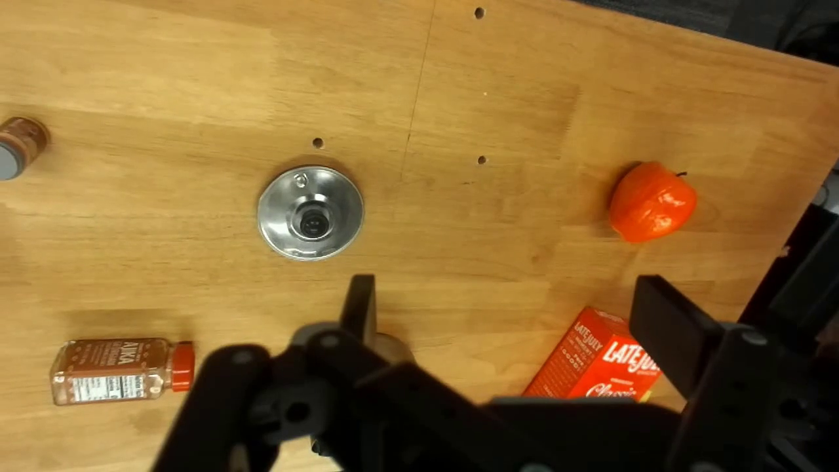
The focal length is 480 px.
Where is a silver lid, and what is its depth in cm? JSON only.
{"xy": [310, 212], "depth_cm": 42.4}
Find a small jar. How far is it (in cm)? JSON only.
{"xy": [106, 369], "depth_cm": 41.3}
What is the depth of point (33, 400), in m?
0.451
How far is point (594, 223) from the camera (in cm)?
56.2
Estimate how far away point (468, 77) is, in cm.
42.7
